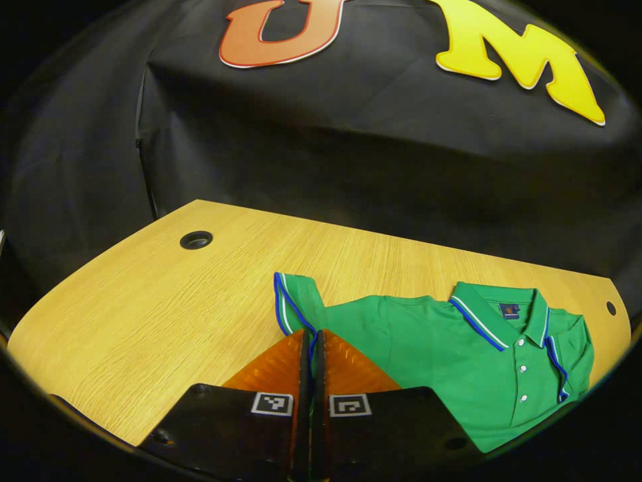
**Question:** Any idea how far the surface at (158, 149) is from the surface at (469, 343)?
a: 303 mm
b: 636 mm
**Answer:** b

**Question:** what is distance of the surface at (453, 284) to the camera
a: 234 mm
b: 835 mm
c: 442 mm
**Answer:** a

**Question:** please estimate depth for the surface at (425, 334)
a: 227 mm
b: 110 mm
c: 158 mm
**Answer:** c

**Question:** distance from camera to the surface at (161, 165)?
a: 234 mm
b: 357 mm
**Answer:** b

